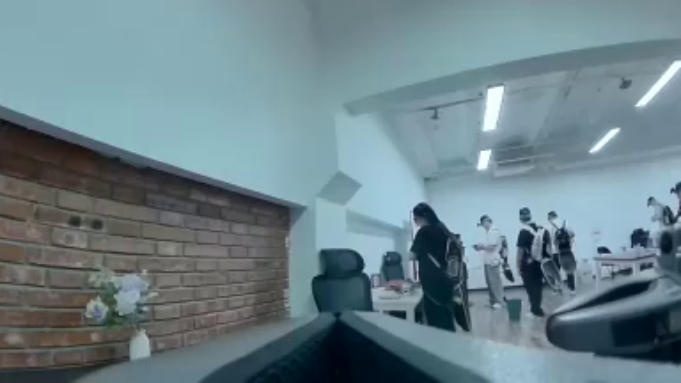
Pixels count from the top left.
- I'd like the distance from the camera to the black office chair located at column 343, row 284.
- I'd estimate 143.6 centimeters.
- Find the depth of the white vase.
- Maybe 60.9 centimeters.
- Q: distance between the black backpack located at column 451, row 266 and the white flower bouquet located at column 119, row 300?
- Looks like 225.0 centimeters.
